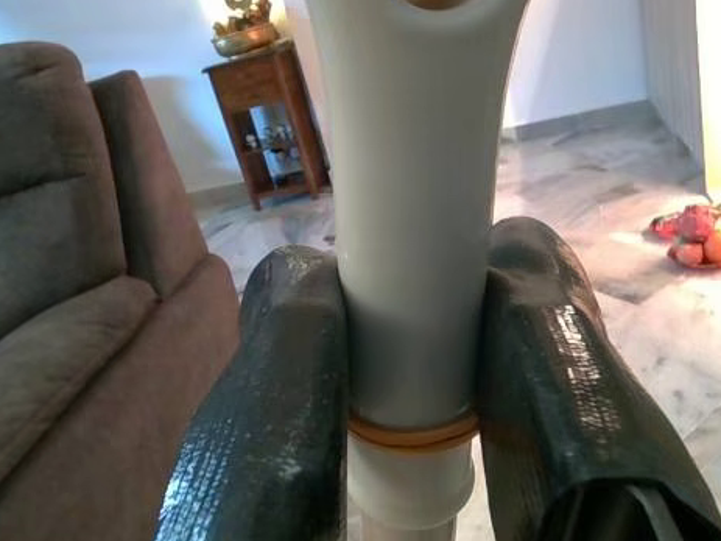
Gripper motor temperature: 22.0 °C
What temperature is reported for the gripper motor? 22.0 °C
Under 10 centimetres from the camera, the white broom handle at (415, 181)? yes
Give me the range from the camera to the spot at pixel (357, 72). 6.6 centimetres
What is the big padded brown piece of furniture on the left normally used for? sitting on
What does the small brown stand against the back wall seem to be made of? wood
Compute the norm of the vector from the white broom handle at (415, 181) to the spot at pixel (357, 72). 1.4 centimetres
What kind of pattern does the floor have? cloudy grey and white marbling
